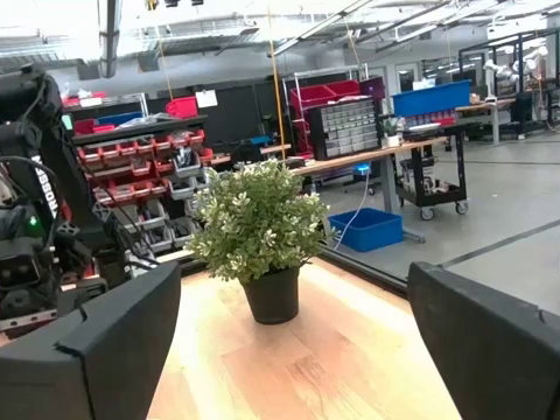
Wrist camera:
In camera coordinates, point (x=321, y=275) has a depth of 0.6 meters.
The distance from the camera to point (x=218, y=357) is 0.5 meters.
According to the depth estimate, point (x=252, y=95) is 4.7 meters from the camera.
